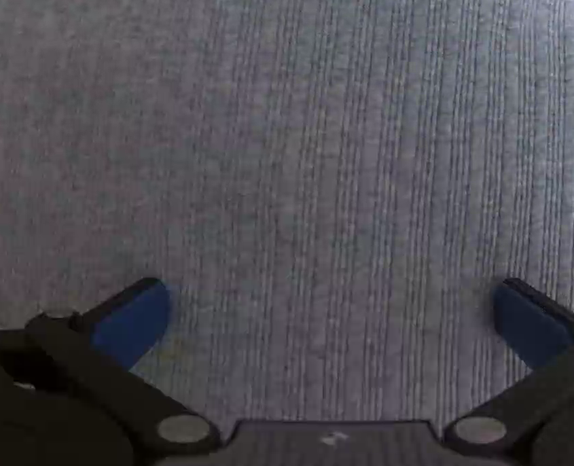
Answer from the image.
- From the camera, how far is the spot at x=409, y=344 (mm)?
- The spot at x=409, y=344 is at a depth of 149 mm.
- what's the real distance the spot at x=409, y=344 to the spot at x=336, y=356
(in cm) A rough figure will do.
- The estimated distance from the spot at x=336, y=356 to the spot at x=409, y=344 is 2 cm.
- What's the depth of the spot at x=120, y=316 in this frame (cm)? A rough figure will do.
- The estimated depth of the spot at x=120, y=316 from the camera is 11 cm.
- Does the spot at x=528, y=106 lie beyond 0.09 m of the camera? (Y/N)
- Y
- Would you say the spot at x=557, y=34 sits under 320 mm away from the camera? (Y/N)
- Y
